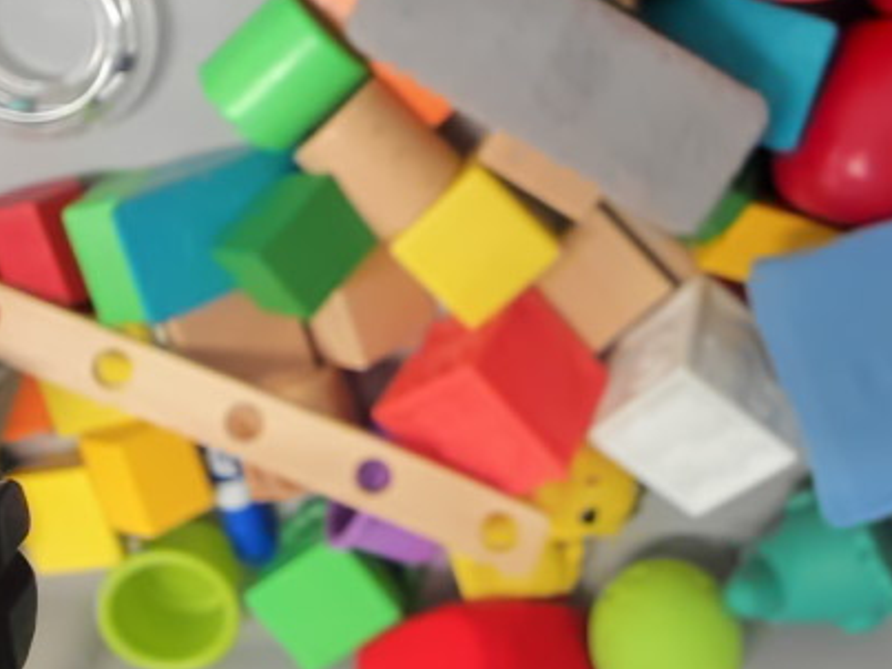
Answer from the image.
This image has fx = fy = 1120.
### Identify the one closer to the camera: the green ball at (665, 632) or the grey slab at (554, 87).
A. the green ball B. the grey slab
B

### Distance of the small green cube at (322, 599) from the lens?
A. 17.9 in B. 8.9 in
A

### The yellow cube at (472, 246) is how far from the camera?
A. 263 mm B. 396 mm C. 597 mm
B

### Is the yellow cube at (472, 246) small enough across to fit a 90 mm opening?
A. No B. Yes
B

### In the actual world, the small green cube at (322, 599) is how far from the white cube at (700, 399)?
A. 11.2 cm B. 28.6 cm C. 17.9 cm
C

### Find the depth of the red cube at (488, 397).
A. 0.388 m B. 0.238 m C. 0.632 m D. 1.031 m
A

